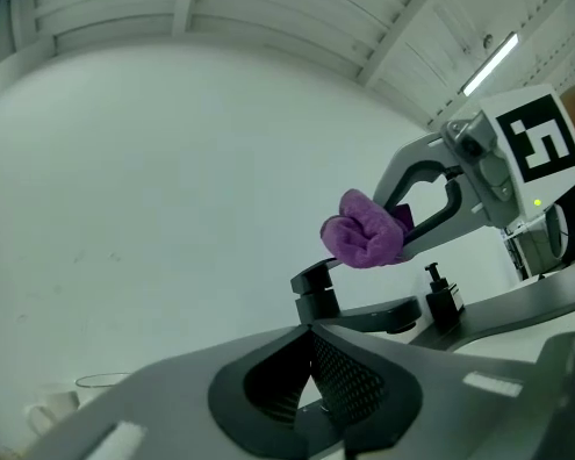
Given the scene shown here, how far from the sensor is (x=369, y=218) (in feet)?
0.413

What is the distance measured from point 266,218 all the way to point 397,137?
110.6cm

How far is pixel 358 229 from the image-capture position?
0.424ft

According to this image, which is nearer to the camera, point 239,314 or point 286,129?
point 239,314

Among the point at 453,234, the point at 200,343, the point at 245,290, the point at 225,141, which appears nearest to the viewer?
the point at 453,234

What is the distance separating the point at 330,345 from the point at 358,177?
1.666 feet

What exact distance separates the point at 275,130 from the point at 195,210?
1.097 feet

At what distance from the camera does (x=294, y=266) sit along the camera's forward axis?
0.944ft

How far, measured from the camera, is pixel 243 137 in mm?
409

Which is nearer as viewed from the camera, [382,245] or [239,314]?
[382,245]

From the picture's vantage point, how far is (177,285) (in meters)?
0.218

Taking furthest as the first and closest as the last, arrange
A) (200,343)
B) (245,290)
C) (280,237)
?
(280,237) → (245,290) → (200,343)

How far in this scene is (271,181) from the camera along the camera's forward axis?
0.364 m

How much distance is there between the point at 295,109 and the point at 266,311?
665 mm

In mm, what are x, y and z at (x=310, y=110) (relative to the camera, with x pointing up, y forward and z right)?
(477, 627, 81)

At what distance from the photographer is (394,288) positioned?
33.1 cm

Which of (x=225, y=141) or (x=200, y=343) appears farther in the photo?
(x=225, y=141)

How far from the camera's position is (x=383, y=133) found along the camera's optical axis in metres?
0.842

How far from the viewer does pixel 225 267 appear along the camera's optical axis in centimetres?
25.2

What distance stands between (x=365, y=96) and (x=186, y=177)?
1593 mm

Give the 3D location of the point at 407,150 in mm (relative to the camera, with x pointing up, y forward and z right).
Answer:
(75, 131, 107)

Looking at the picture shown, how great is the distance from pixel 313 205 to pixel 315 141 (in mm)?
266

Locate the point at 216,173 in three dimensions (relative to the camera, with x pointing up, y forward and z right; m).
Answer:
(0.110, 0.330, -0.139)
